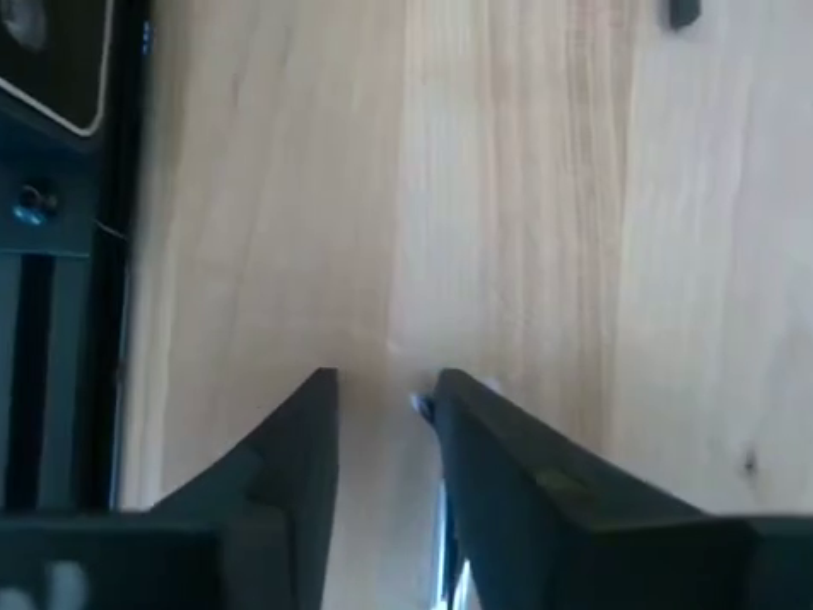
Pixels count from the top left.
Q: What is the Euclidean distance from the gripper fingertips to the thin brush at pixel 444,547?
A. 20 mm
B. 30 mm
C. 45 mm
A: B
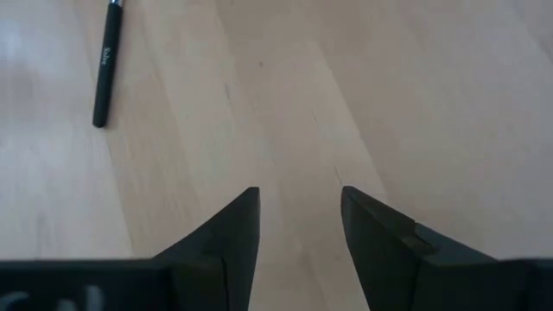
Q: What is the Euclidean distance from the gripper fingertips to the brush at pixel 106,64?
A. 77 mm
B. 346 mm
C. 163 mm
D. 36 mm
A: C
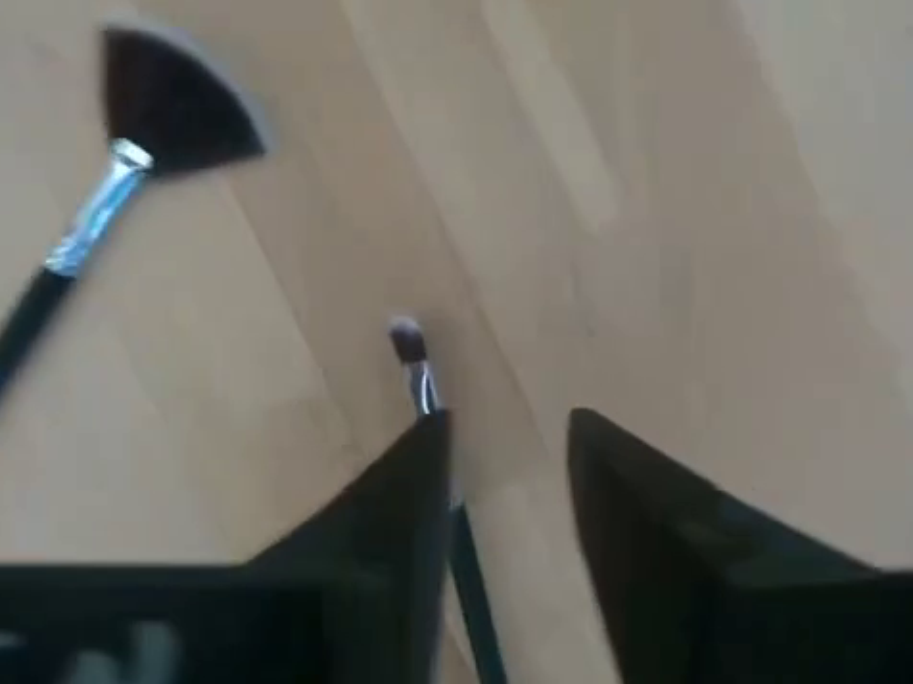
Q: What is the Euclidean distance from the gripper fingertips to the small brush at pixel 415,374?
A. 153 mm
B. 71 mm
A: B
